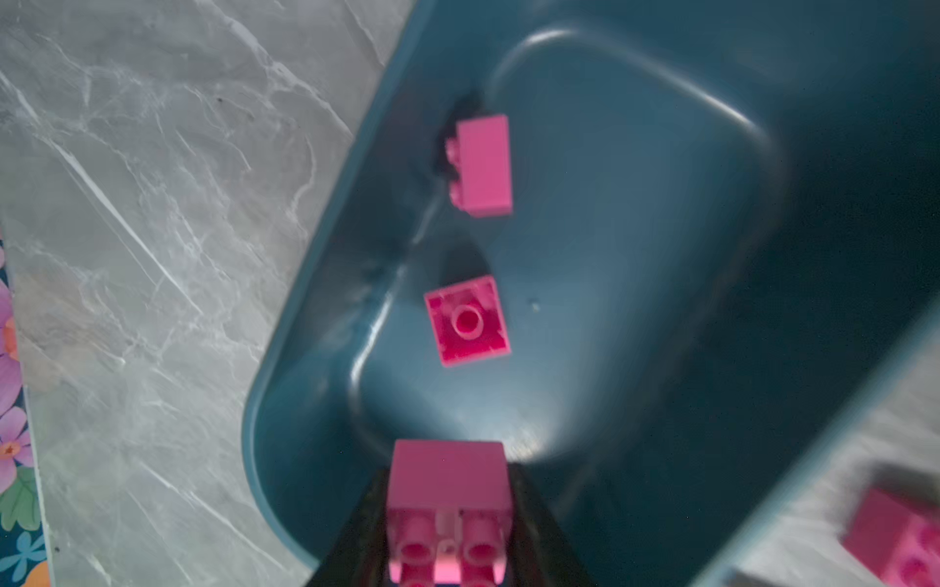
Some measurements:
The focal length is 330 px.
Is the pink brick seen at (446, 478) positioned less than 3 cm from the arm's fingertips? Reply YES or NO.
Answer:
YES
